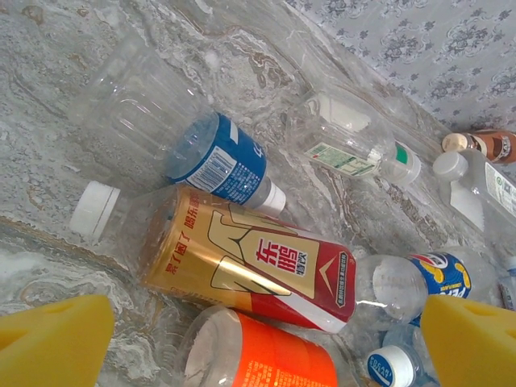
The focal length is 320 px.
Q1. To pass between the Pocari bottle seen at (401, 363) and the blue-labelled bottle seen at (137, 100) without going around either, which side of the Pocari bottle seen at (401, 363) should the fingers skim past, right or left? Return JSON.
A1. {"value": "left"}

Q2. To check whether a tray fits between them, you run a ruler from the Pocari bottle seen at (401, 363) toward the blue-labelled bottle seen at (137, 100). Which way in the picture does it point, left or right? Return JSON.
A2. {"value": "left"}

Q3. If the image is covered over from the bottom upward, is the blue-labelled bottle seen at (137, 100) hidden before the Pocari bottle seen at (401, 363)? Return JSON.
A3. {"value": "no"}

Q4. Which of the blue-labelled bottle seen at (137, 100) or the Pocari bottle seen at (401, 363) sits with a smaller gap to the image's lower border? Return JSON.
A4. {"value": "the Pocari bottle"}

